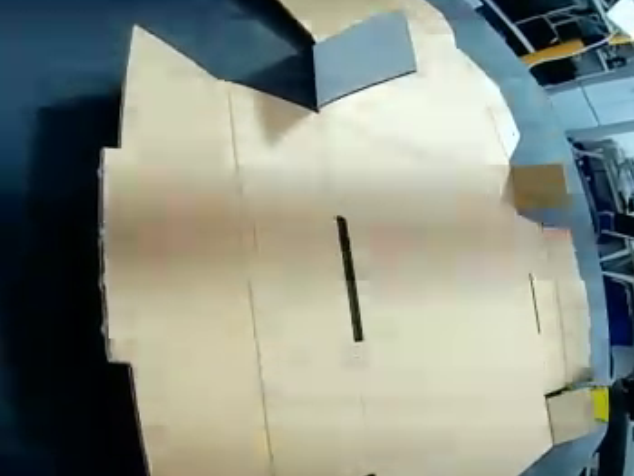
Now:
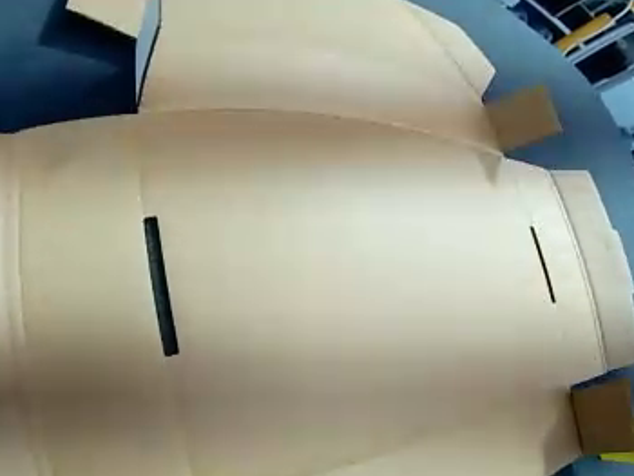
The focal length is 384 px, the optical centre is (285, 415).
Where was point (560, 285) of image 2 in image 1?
[544, 320]
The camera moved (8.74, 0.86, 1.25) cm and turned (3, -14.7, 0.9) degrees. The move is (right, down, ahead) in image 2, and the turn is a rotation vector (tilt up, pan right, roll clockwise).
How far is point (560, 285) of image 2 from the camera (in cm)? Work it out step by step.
Match in image 1: (544, 320)
Lens distortion: too large to triangulate
Depth by eye ≈ 16.7 cm
